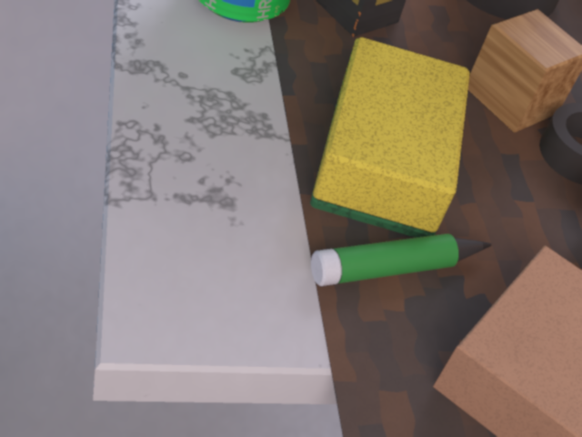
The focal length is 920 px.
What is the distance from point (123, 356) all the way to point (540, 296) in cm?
18.2

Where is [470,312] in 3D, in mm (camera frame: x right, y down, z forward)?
(85, 44, 434)

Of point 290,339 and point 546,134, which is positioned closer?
point 290,339

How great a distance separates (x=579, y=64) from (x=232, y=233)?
0.22 meters

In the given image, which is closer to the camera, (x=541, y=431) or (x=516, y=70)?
(x=541, y=431)

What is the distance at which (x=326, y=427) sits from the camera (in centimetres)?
144.2

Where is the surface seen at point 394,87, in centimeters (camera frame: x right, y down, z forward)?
(5.3, -6.7, 47.2)

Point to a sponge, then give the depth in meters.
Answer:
(394, 140), 0.446 meters

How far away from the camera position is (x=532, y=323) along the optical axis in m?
0.39

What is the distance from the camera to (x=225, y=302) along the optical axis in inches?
16.18

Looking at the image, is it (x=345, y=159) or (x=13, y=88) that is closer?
(x=345, y=159)

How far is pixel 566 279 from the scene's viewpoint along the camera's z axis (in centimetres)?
41.4

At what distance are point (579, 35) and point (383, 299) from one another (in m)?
0.28

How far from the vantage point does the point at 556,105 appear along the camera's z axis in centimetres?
53.4

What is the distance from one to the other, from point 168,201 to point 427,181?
124 millimetres

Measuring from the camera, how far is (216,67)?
515mm

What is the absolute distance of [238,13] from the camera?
1.749 ft

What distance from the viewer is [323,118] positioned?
19.82 inches
